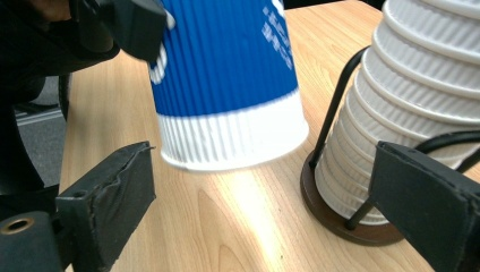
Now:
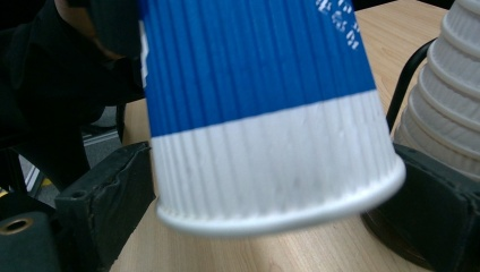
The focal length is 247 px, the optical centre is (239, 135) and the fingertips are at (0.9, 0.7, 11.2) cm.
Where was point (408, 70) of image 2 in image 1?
[347, 71]
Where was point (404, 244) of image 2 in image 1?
[336, 222]
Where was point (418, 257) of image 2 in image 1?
[346, 234]
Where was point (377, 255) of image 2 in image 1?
[314, 233]
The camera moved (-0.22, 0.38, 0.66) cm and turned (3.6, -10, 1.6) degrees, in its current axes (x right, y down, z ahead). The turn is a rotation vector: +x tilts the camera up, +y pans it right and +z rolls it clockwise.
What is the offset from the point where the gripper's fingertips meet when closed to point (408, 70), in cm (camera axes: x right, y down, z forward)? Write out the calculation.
Same point in image 1: (347, 71)
Lens distortion: small, but the point shifts too little to triangulate reliably
Depth ≈ 14.5 cm
Right of the camera = (x − centre x) × depth ÷ focal length = (408 − 239) × 14.5 ÷ 247 = 9.9 cm
Down from the camera = (y − centre y) × depth ÷ focal length = (70 − 135) × 14.5 ÷ 247 = -3.8 cm
Offset = (right, down, depth) − fingertips = (9.9, -3.8, 14.5) − (0.9, 0.7, 11.2) = (9.0, -4.5, 3.3) cm
Between the fingers? no
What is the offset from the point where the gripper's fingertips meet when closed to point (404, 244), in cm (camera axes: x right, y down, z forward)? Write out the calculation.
Same point in image 1: (336, 222)
Lens distortion: small
Without the rotation = (336, 222) rotated by (-3.6, 10, -1.6) degrees = (396, 245)
Disparity in x = 396 − 404 = -8 px, too small to triangulate
Depth ≈ 17.5 cm
Right of the camera ≈ 11.9 cm
Down from the camera ≈ 7.8 cm
Offset = (right, down, depth) − fingertips = (11.9, 7.8, 17.5) − (0.9, 0.7, 11.2) = (11.0, 7.1, 6.3) cm
Between the fingers? no
